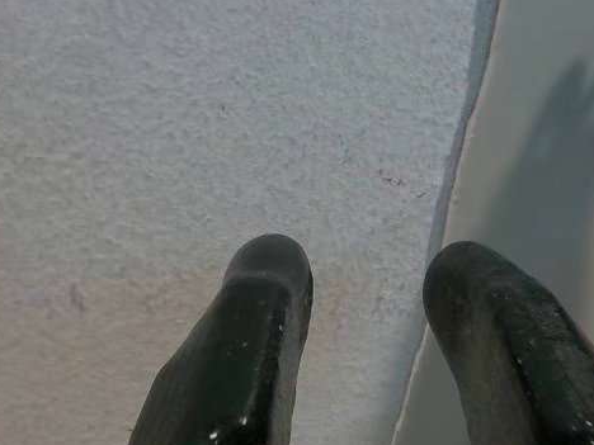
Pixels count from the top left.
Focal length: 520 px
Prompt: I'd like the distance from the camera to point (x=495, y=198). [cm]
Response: About 15.2 cm

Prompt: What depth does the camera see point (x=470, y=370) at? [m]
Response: About 0.081 m

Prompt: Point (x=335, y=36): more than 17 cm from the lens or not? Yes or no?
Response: No

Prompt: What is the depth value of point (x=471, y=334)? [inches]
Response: About 3.1 in

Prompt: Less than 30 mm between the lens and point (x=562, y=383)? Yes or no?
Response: No

